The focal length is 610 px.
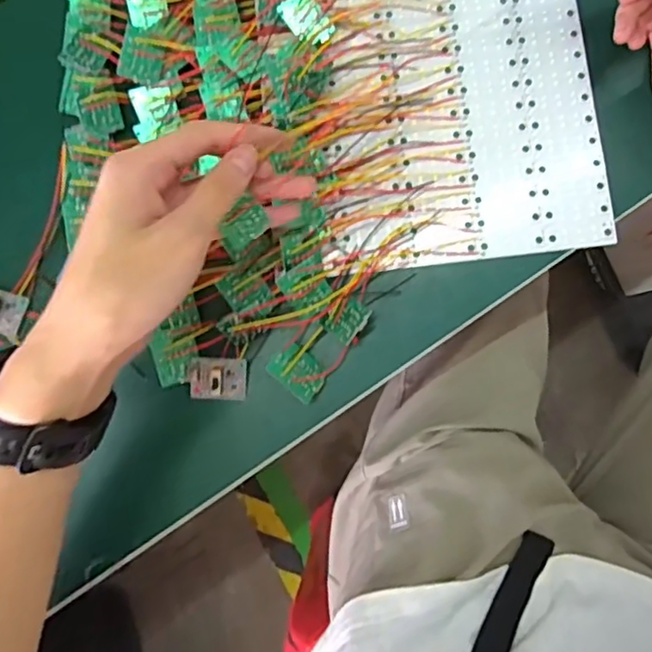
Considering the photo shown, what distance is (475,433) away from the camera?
1.680 feet

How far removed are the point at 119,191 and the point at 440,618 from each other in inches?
14.83

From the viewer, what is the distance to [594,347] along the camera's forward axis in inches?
41.71

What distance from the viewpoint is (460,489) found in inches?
19.24

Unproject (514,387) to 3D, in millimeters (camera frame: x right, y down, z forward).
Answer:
(173, 53, 549)

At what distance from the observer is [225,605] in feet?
3.87

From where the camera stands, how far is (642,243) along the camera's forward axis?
87.6 cm

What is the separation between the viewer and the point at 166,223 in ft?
0.94

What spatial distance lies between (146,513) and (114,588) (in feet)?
2.64

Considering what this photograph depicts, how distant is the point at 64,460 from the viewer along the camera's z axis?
12.53 inches

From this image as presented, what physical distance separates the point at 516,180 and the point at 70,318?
10.90 inches

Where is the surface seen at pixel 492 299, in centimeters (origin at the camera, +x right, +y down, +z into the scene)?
(11.3, -1.9, 40.0)

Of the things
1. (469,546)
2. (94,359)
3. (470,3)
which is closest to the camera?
(94,359)

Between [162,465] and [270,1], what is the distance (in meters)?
0.32

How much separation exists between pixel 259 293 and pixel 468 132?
17.8cm

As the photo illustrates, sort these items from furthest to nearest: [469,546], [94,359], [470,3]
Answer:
[469,546]
[470,3]
[94,359]

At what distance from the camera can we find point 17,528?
1.106 feet

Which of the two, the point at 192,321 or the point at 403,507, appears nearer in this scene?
the point at 192,321

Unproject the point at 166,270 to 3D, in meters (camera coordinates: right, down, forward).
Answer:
(-0.070, -0.027, 0.288)

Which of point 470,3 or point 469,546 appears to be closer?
point 470,3

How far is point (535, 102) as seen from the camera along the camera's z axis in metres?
0.39

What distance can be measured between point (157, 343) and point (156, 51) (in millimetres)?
197

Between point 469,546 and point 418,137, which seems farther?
point 469,546
